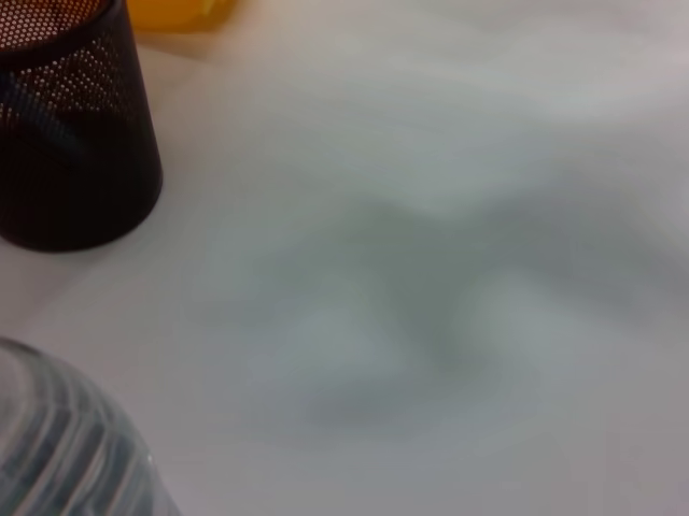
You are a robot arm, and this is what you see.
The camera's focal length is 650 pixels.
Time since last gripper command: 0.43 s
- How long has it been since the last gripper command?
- It has been 0.43 s since the last gripper command.
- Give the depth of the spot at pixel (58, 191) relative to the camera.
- 0.254 metres
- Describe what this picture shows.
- A pale, shiny surface with blurry reflections fills most of the view, with a black mesh holder at the upper left, part of something orange-yellow at the top and a clear, ridged object at the lower left.
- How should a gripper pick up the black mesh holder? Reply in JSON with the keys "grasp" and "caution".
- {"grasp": "Close the fingers gently around the outside of the holder and lift it straight up.", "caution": "Keep it upright so anything inside doesn't spill, and don't squeeze hard enough to dent the mesh."}
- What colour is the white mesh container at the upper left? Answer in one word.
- Black
